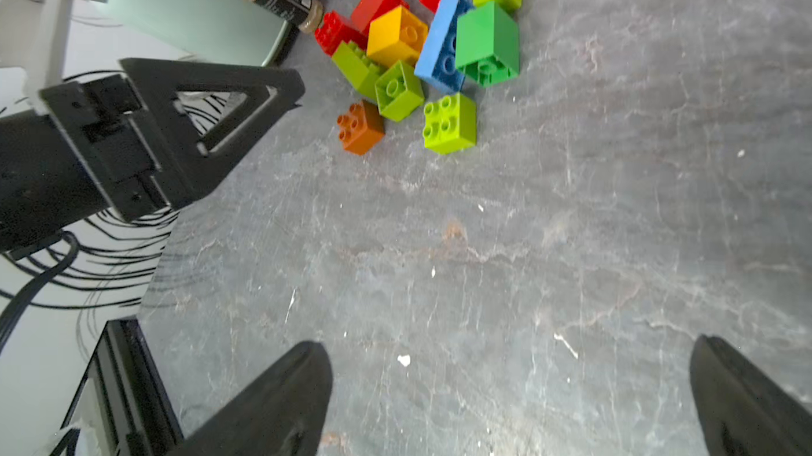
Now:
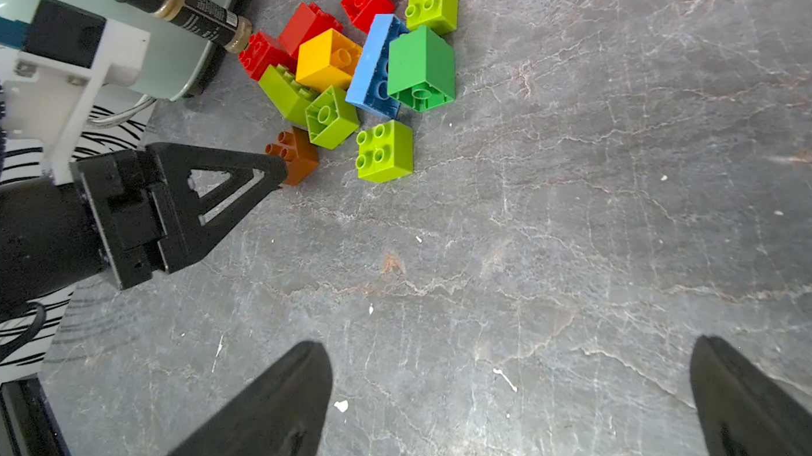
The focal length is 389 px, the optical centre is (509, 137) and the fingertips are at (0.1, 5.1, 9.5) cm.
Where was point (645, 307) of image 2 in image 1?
[716, 282]
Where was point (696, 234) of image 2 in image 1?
[775, 211]
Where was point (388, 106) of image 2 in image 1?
[453, 80]
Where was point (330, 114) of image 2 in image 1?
[398, 87]
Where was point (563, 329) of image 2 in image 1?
[627, 300]
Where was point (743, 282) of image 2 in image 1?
out of view
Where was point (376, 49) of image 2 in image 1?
[444, 25]
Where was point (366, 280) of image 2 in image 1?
[429, 245]
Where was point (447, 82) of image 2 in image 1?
[512, 56]
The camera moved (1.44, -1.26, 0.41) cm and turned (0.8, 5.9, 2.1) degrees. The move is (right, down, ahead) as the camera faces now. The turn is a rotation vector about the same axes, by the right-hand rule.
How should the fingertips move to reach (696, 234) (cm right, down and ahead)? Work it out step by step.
Match in image 1: (775, 211)
Lens distortion: small
Corrected for the turn = (775, 211) rotated by (-0.8, -5.9, -2.1) degrees = (723, 203)
Disparity in y = 203 − 234 = -31 px
Pixels from centre = 203 − 137 = 66 px
Depth = (focal length × move down − pixels from centre × move ahead) / disparity = (389 × (-1.26) − 66 × 0.41) / (-31) = (-490.14 − 27.06) / (-31) = -517.2 / (-31) = 16.7 cm
Right of the camera ≈ 8.0 cm
Down from the camera ≈ 3.9 cm
Offset = (right, down, depth) − fingertips = (8.0, 3.9, 16.7) − (0.1, 5.1, 9.5) = (7.9, -1.2, 7.2) cm
Between the fingers? no
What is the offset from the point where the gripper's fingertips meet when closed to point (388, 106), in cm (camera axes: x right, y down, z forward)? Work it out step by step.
Match in image 1: (453, 80)
Lens distortion: small
Corrected for the turn = (453, 80) rotated by (-0.8, -5.9, -2.1) degrees = (409, 87)
Disparity in x = 409 − 388 = 21 px
Pixels from centre = 409 − 509 = -100 px
Depth = (focal length × move right − pixels from centre × move ahead) / disparity = (389 × 1.44 − (-100) × 0.41) / 21 = (560.16 − (-41)) / 21 = 601.16 / 21 = 28.6 cm
Right of the camera ≈ -8.9 cm
Down from the camera ≈ -2.1 cm
Offset = (right, down, depth) − fingertips = (-8.9, -2.1, 28.6) − (0.1, 5.1, 9.5) = (-9.0, -7.2, 19.1) cm
Between the fingers? no
